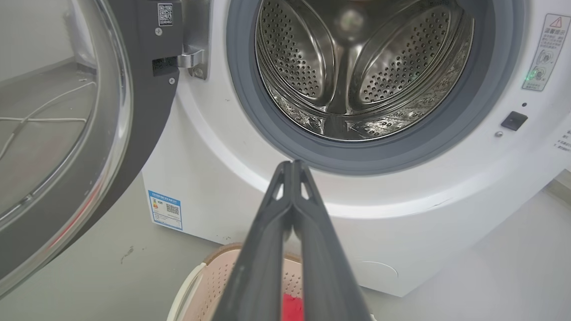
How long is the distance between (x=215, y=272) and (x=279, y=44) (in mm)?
577

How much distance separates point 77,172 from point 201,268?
0.241 metres

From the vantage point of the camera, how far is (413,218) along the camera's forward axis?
0.400 m

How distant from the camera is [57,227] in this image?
20.2 centimetres

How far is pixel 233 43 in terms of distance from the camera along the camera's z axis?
1.014 feet

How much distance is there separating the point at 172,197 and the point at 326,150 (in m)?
0.318

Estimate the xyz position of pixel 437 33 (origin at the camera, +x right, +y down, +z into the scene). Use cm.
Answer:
(38.0, -31.9, 58.3)

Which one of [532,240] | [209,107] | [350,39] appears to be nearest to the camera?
[209,107]

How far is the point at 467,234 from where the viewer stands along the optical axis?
399mm

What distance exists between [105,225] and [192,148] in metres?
0.362

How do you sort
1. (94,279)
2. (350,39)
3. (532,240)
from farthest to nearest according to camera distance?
(532,240)
(350,39)
(94,279)

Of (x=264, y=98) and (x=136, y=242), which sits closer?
(x=264, y=98)

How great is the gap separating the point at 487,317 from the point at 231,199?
708 millimetres

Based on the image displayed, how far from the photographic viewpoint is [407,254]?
0.463m

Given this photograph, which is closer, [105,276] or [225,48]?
[225,48]

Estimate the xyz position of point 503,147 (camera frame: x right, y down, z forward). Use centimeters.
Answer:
(29.5, -1.7, 31.3)

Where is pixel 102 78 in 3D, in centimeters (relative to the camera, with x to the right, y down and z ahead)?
(-13.5, -6.0, 18.1)

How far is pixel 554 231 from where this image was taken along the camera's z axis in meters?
0.916

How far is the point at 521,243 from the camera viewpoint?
0.824m

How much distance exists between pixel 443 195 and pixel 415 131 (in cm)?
10.9

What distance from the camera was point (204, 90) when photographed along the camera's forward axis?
0.359 meters

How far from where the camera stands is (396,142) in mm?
386

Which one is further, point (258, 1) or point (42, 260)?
point (258, 1)
